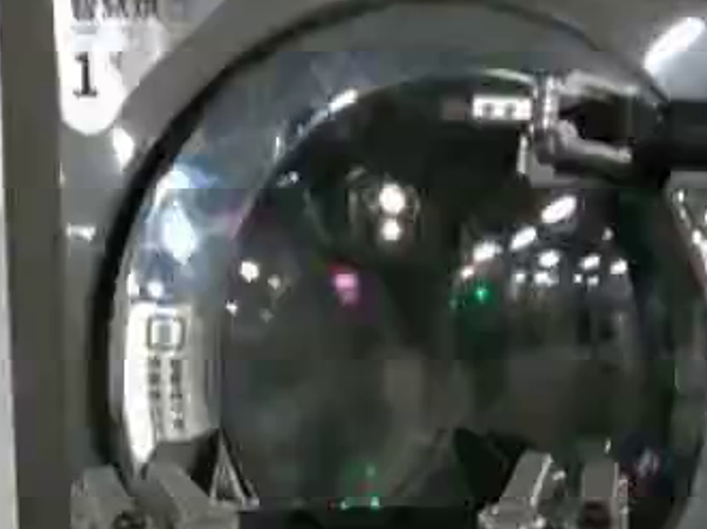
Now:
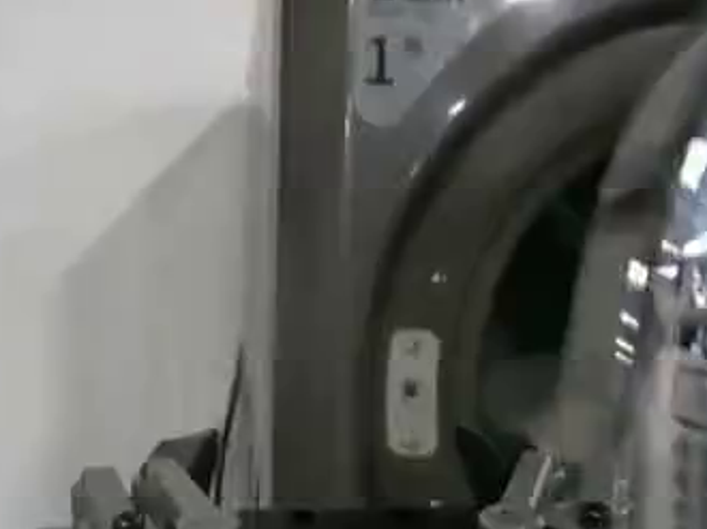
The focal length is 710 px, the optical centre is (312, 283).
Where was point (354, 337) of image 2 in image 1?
[79, 326]
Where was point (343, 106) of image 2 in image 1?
[56, 119]
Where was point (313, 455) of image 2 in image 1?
[50, 440]
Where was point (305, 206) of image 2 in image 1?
[26, 211]
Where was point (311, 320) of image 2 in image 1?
[39, 315]
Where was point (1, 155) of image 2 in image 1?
out of view
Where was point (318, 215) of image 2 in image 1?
[38, 218]
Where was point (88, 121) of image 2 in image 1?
out of view
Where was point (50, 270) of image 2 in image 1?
out of view
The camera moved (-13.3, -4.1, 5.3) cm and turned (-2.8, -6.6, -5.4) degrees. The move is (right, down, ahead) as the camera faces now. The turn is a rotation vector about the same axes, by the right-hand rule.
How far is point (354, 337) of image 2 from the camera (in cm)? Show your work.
In image 1: (79, 326)
Lens distortion: small
Without the rotation = (79, 326) rotated by (2.8, 6.6, 5.4) degrees = (165, 273)
Disparity in x = 165 - 354 = -189 px
Pixels from centre = 165 - 312 = -147 px
Depth = (focal length * move right - pixels from centre * move ahead) / disparity = (710 * (-13.3) - (-147) * 5.3) / (-189) = (-9443 - (-779.1)) / (-189) = -8663.9 / (-189) = 45.8 cm
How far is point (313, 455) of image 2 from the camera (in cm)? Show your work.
In image 1: (50, 440)
Lens distortion: small
Without the rotation = (50, 440) rotated by (2.8, 6.6, 5.4) degrees = (130, 379)
Disparity in x = 130 - 313 = -183 px
Pixels from centre = 130 - 312 = -182 px
Depth = (focal length * move right - pixels from centre * move ahead) / disparity = (710 * (-13.3) - (-182) * 5.3) / (-183) = (-9443 - (-964.6)) / (-183) = -8478.4 / (-183) = 46.3 cm
